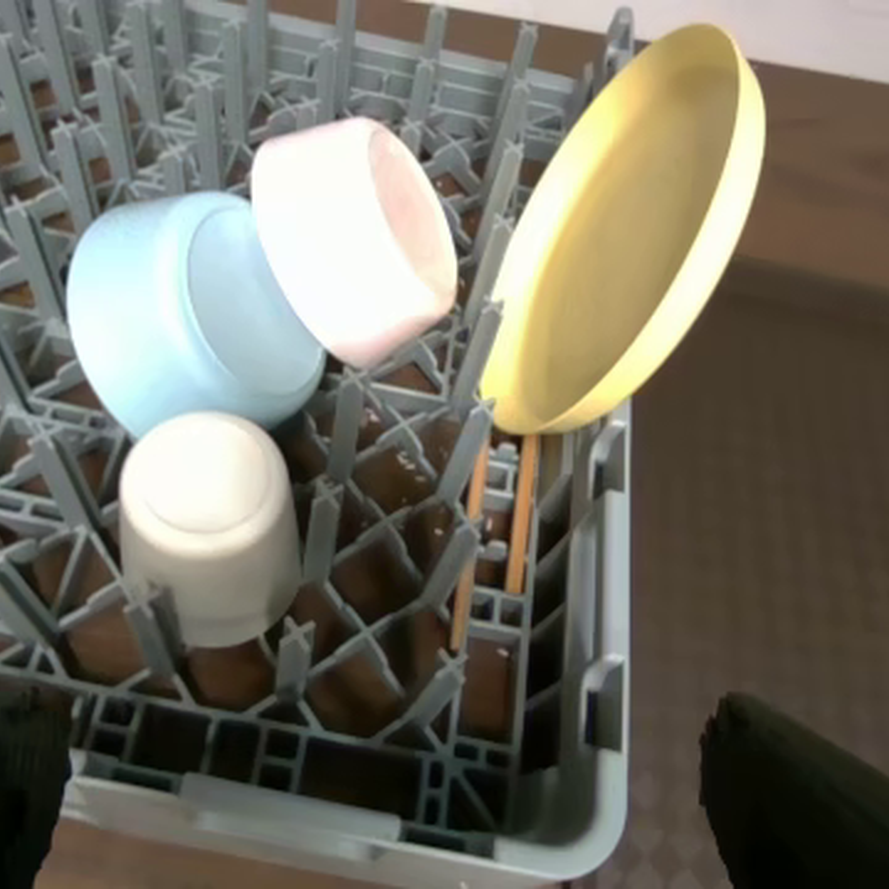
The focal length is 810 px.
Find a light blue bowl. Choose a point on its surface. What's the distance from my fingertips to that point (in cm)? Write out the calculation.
Where the fingertips would meet: pixel (373, 729), depth: about 9.5 cm
Light blue bowl: pixel (191, 337), depth: about 30.2 cm
Forward = object depth - fingertip depth = 30.2 - 9.5 = 20.7 cm
Right of the fingertips: about -7.1 cm
Down from the fingertips: about -7.4 cm
Total distance = sqrt(forward^2 + right^2 + down^2) = sqrt(20.7^2 + (-7.1)^2 + (-7.4)^2) = 23.1 cm
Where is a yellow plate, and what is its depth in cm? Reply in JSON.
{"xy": [626, 238], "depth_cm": 36.9}
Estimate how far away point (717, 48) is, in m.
0.312
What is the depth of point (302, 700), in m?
0.337
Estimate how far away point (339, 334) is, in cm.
35.0
